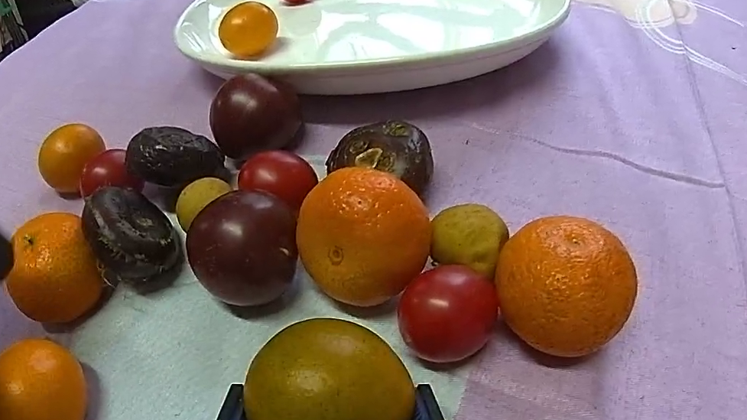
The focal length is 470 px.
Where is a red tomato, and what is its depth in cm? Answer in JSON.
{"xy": [450, 307], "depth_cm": 12.7}
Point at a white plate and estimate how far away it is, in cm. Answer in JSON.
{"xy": [399, 14], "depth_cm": 28.4}
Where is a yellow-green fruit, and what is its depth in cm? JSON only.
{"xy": [467, 236], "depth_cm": 14.3}
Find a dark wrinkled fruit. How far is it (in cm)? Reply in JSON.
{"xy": [136, 245], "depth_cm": 16.1}
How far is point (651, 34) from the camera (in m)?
0.247
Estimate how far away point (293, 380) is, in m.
0.104
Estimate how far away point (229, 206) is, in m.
0.149
